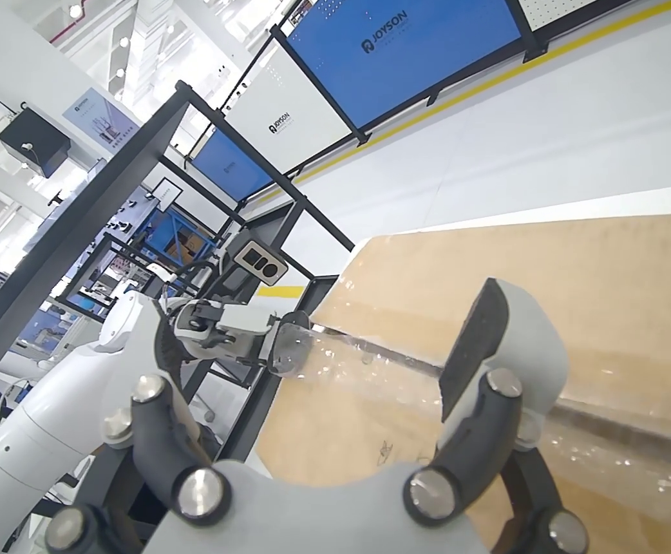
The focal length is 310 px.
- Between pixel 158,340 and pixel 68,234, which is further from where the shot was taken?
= pixel 68,234
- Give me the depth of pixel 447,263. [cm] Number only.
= 23.9
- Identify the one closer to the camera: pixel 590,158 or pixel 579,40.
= pixel 590,158
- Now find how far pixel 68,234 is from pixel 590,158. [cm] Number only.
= 158.5
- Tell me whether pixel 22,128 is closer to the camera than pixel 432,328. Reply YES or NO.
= NO
